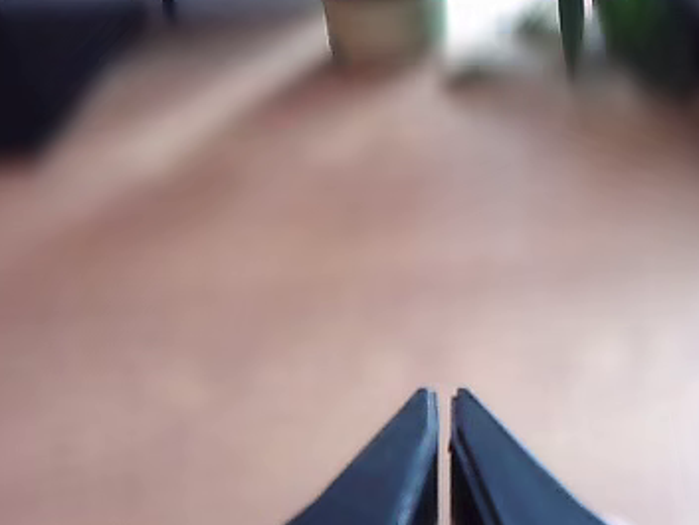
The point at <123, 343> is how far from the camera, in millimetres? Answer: 311 mm.
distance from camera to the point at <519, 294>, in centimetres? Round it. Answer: 30 cm.
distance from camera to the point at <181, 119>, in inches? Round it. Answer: 17 in.
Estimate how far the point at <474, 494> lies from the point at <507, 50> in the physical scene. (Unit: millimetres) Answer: 384 mm.
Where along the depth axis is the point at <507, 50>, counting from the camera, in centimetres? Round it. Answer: 45 cm.
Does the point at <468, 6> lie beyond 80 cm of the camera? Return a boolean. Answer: False
